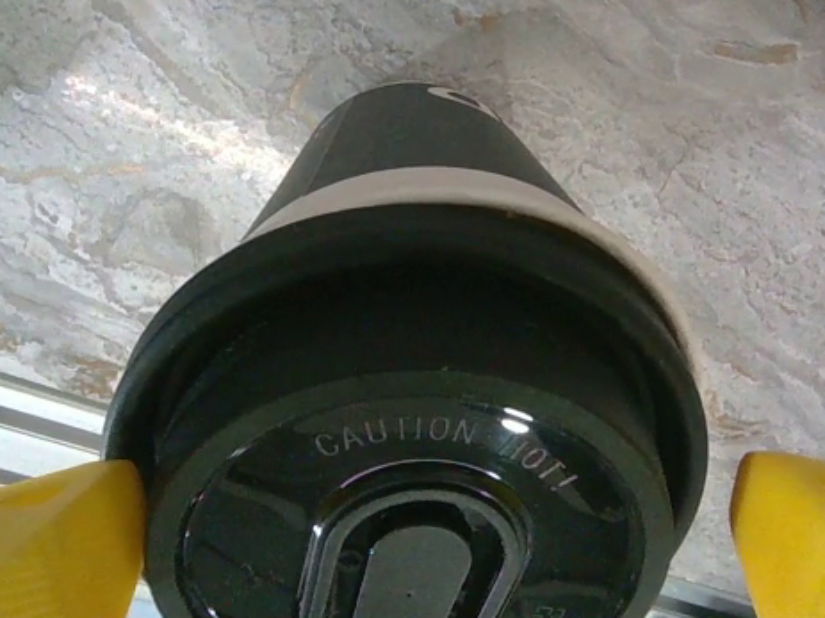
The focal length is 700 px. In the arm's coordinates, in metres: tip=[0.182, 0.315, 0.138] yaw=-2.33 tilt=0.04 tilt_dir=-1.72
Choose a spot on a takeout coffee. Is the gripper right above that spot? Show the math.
Takeout coffee: at (412, 422)
Going straight down, the gripper lands at: (441, 492)
Offset right in the image ≈ -0.003 m
Offset up in the image ≈ 0.018 m
Image right, in the arm's axes = (cos(yaw), sin(yaw)) = (cos(-2.33), sin(-2.33)) = (-0.688, -0.725)
Image up, in the arm's axes = (-sin(yaw), cos(yaw)) = (0.725, -0.688)
Move = offset right × image right + offset up × image up = -0.003 × (-0.688, -0.725) + 0.018 × (0.725, -0.688) = (0.015, -0.010) m
New position = tip + move = (0.182, 0.315) + (0.015, -0.010) = (0.197, 0.305) m
Length of the move = √(0.015² + (-0.010)²) = 0.018 m
Lined up (within 0.02 m)? 0.018 < 0.02, so yes
